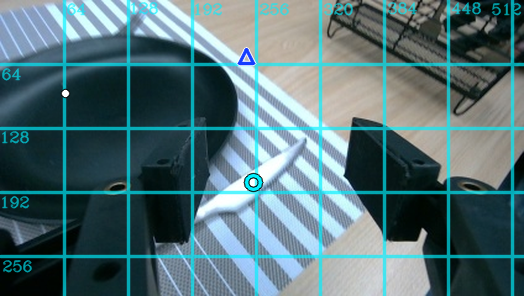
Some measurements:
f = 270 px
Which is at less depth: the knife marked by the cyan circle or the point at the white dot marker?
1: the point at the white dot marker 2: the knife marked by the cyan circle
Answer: 2: the knife marked by the cyan circle
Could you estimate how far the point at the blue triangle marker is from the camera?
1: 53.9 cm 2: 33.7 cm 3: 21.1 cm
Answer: 2: 33.7 cm
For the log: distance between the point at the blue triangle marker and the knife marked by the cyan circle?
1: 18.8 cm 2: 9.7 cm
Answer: 1: 18.8 cm
